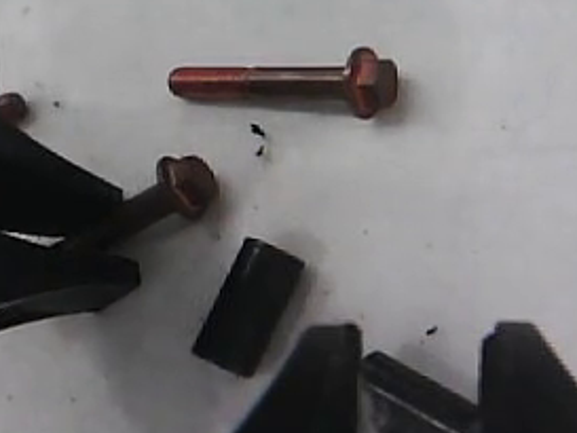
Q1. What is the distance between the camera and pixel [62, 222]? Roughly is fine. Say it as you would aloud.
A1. Twenty-nine centimetres

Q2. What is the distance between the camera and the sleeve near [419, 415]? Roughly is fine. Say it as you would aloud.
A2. Twenty-five centimetres

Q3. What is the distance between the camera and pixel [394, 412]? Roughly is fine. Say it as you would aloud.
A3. Twenty-five centimetres

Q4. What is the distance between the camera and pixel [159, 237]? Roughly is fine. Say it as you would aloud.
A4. Thirty-one centimetres

